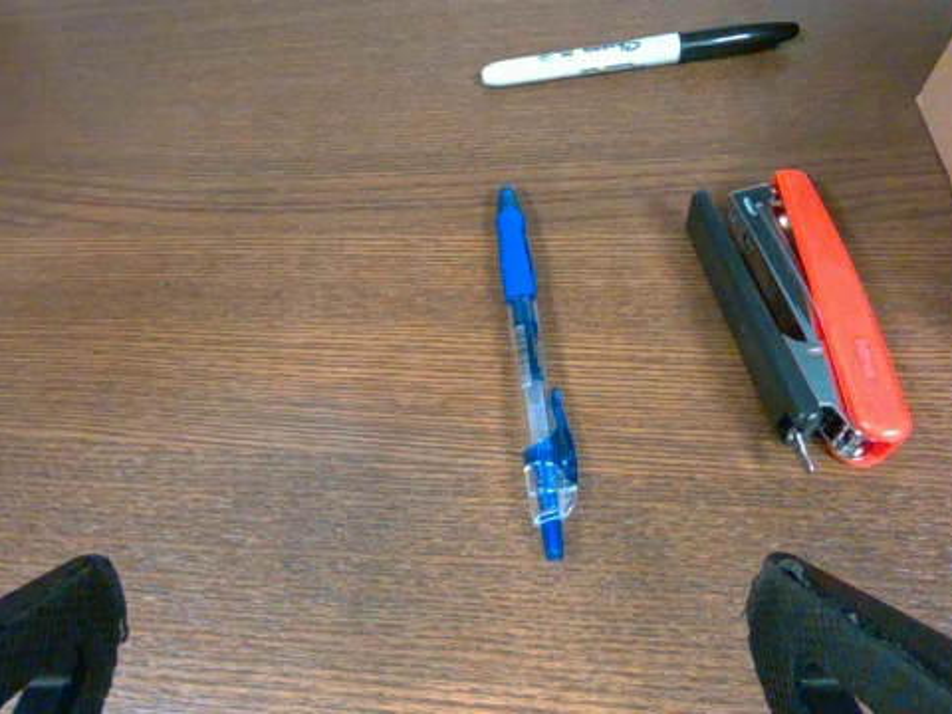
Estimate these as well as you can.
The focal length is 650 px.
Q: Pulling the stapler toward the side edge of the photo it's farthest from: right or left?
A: left
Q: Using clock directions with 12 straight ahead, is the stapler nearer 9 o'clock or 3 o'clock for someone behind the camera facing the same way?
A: 3 o'clock
